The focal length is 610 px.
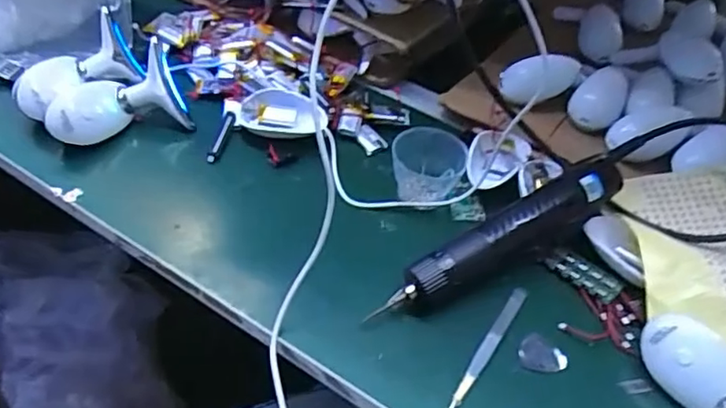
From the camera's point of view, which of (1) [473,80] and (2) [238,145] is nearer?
(2) [238,145]

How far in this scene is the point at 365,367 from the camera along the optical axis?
41.7cm

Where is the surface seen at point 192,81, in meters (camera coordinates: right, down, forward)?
(-0.176, -0.126, 0.624)

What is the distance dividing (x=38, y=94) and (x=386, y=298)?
0.352m

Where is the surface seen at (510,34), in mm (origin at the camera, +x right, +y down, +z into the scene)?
(180, -207, 739)

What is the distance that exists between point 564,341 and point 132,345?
60.5 cm

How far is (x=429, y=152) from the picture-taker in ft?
1.713

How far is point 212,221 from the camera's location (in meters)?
0.597

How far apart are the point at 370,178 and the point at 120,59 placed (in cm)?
26.7

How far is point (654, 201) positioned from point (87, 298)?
0.696 meters

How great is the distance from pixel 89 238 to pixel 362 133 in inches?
20.52

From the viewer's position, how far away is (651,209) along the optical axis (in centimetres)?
51.6

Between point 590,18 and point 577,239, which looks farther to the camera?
point 590,18

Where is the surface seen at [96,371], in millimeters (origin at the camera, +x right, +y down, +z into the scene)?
(-360, 226, 819)

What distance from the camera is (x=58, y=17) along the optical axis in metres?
0.625

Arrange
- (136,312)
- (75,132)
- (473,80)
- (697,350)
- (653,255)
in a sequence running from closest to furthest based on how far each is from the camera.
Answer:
(697,350) → (653,255) → (75,132) → (473,80) → (136,312)

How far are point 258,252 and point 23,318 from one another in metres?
0.402

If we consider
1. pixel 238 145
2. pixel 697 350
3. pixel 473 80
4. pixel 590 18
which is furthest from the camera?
pixel 590 18

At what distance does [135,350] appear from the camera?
0.824m

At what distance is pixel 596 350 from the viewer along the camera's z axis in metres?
0.441

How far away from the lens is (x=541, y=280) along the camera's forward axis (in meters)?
0.481

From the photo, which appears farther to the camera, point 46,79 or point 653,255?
point 46,79

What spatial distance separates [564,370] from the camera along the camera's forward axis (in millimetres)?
427
